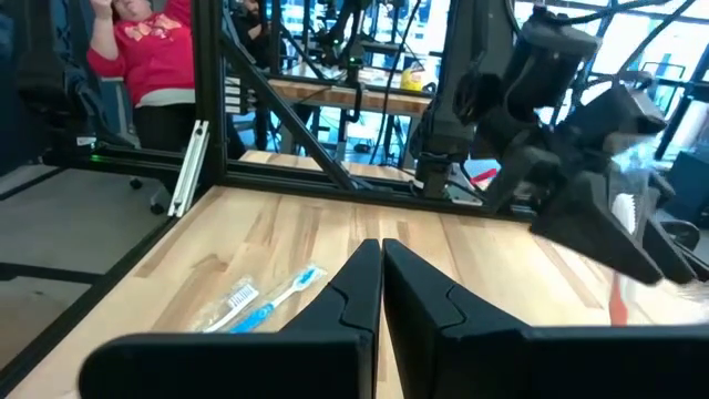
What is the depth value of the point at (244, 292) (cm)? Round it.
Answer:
36
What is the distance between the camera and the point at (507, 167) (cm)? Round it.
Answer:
25
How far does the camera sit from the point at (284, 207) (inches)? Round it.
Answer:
21
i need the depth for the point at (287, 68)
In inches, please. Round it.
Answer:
64
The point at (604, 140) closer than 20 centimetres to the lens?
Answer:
No
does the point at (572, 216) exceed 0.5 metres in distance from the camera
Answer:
No
